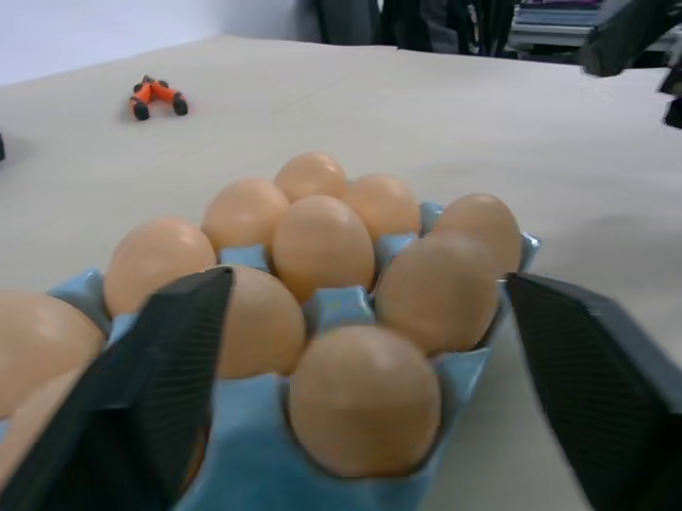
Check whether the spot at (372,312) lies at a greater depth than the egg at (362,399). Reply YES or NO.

YES.

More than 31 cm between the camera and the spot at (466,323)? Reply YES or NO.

NO.

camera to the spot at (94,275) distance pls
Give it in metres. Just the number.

0.153

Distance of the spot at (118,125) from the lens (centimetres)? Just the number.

42.3

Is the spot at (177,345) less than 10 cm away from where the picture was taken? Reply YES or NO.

YES.

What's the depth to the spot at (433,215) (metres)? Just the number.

0.192

